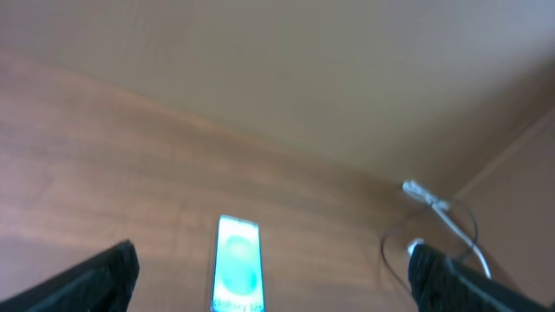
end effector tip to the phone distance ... 0.302 metres.
